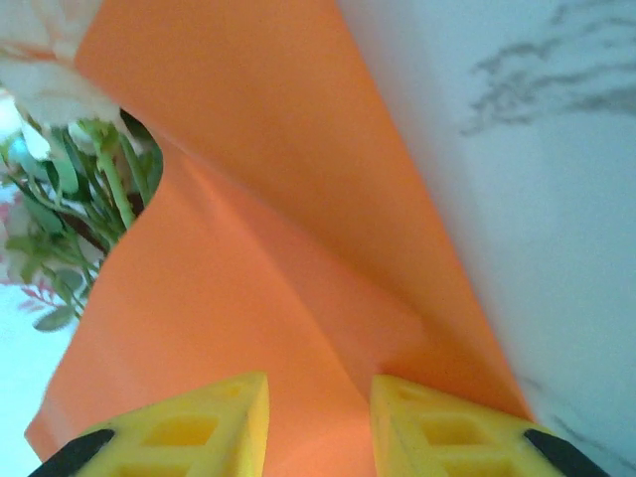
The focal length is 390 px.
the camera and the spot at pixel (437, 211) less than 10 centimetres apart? yes
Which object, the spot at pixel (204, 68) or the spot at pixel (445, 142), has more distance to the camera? the spot at pixel (204, 68)
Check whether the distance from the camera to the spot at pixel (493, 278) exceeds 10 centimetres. no
